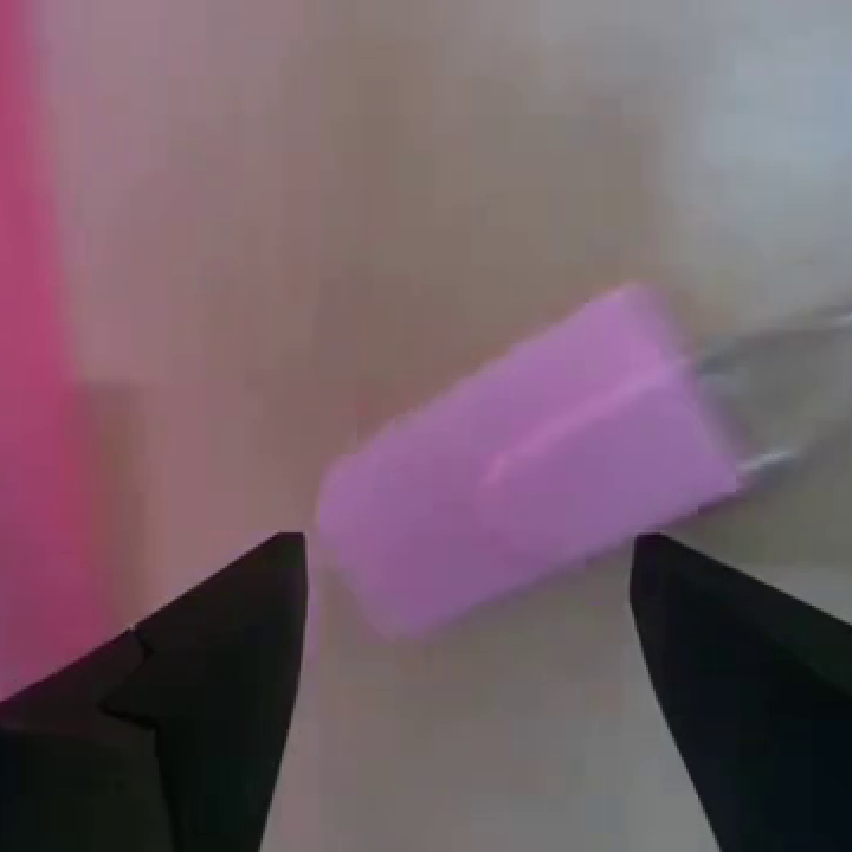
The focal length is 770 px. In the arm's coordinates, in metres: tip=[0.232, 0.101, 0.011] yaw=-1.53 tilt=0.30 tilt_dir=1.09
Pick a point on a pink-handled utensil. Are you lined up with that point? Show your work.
Pink-handled utensil: at (526, 462)
Going straight down, the gripper lands at: (480, 551)
Error right in the picture ≈ 0.007 m
Error up in the picture ≈ 0.014 m
Picture right, in the arm's axes = (cos(yaw), sin(yaw)) = (cos(-1.53), sin(-1.53)) = (0.041, -0.999)
Picture up, in the arm's axes = (-sin(yaw), cos(yaw)) = (0.999, 0.041)
Move = error right · picture right + error up · picture up = 0.007 · (0.041, -0.999) + 0.014 · (0.999, 0.041) = (0.014, -0.006) m
New position = tip + move = (0.232, 0.101) + (0.014, -0.006) = (0.246, 0.095) m
Length of the move = √(0.014² + (-0.006)²) = 0.015 m
Lined up (within 0.02 m)? 0.015 < 0.02, so yes
